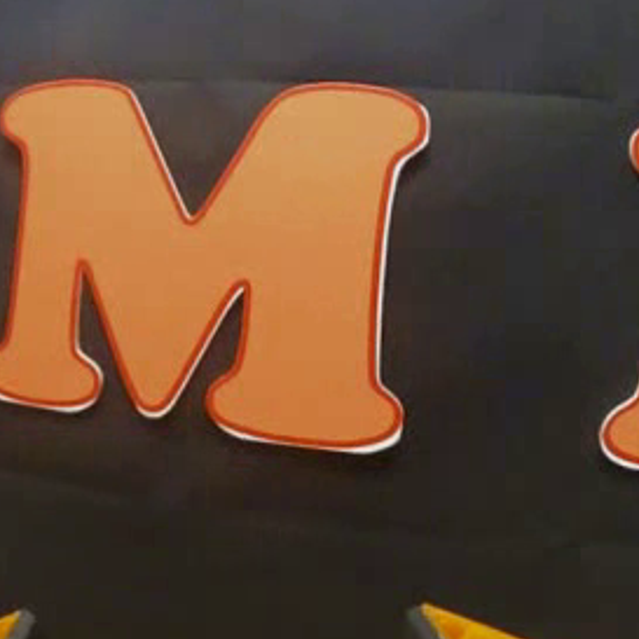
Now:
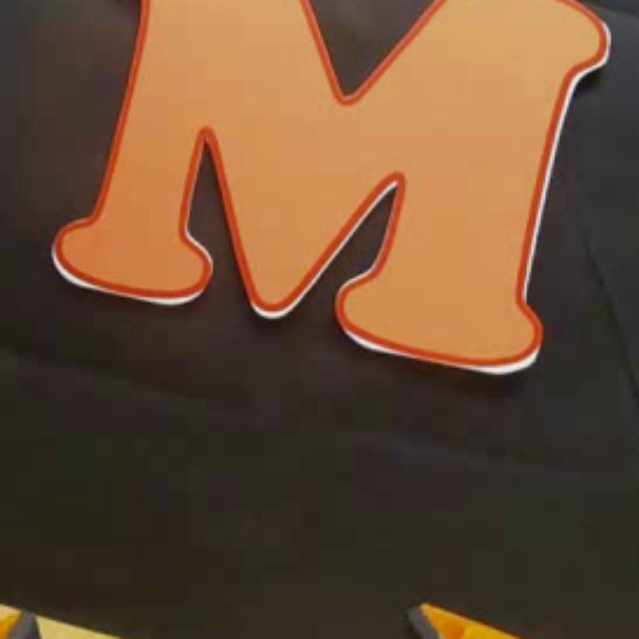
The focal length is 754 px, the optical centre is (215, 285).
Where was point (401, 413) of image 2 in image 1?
[290, 495]
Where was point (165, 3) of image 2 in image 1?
[40, 155]
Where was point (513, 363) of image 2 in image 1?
[379, 443]
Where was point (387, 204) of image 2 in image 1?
[237, 308]
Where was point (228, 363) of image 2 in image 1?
[132, 459]
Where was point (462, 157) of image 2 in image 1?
[299, 257]
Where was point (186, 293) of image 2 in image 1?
[84, 401]
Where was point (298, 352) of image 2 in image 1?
[186, 446]
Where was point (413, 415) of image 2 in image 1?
[295, 496]
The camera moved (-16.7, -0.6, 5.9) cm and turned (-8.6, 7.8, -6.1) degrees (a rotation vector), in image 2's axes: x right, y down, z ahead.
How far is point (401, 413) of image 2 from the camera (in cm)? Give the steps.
Same point in image 1: (290, 495)
Lens distortion: too large to triangulate
Depth by eye ≈ 50.6 cm
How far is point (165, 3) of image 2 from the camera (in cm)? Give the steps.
Same point in image 1: (40, 155)
Lens distortion: too large to triangulate
Depth by eye ≈ 49.7 cm
